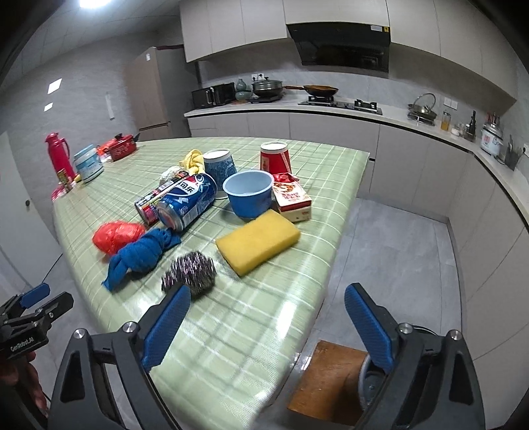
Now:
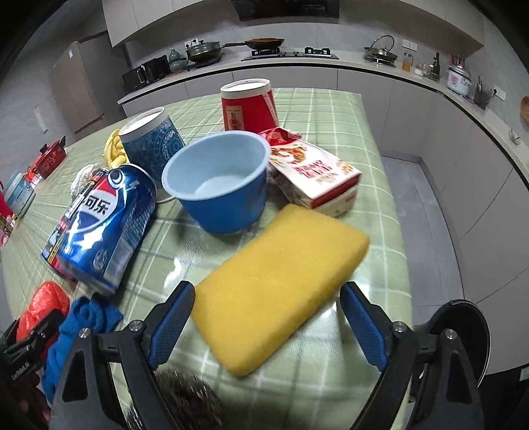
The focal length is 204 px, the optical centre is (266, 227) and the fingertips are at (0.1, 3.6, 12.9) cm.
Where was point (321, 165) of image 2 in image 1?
[296, 194]
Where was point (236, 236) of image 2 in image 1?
[249, 220]
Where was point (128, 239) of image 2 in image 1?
[197, 208]
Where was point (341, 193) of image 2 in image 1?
[298, 208]
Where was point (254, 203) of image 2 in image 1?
[259, 205]
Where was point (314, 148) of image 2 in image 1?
[299, 186]
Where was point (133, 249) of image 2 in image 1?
[197, 215]
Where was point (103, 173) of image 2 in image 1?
[186, 173]
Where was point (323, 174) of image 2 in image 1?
[293, 198]
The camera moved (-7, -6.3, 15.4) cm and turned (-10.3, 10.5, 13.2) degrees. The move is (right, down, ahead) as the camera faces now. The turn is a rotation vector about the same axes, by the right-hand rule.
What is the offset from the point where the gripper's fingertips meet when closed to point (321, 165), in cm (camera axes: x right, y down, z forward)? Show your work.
Match in image 1: (296, 194)
Lens distortion: small
With the camera's turn undone = (296, 194) rotated by (10.3, -10.5, -13.2) degrees = (246, 153)
Parallax in x = 246 - 321 = -75 px
Pixels from centre = 246 - 266 = -20 px
Depth = (focal length * move right - pixels from centre * move ahead) / parallax = (204 * (-7) - (-20) * 15.4) / (-75) = (-1428 - (-308)) / (-75) = -1120 / (-75) = 14.9 cm
Right of the camera ~ 4.3 cm
Down from the camera ~ -4.8 cm
From the fingertips = (right, down, depth) - fingertips = (4.3, -4.8, 14.9) - (0.1, 3.6, 12.9) = (4.2, -8.4, 2.0) cm
Is that point where the fingertips would close? no
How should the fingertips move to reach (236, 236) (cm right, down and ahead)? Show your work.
Match in image 1: (249, 220)
Lens distortion: small
With the camera's turn undone = (249, 220) rotated by (10.3, -10.5, -13.2) degrees = (204, 191)
Parallax in y = 191 - 236 = -45 px
Pixels from centre = 191 - 227 = -36 px
Depth = (focal length * move down - pixels from centre * move ahead) / parallax = (204 * (-6.3) - (-36) * 15.4) / (-45) = (-1285.2 - (-554.4)) / (-45) = -730.8 / (-45) = 16.2 cm
Right of the camera = (x - centre x) * depth / focal length = (236 - 266) * 16.2 / 204 = -2.4 cm
Down from the camera = (y - centre y) * depth / focal length = (236 - 227) * 16.2 / 204 = 0.7 cm
From the fingertips = (right, down, depth) - fingertips = (-2.4, 0.7, 16.2) - (0.1, 3.6, 12.9) = (-2.5, -2.9, 3.3) cm
Is that point where the fingertips would close? no
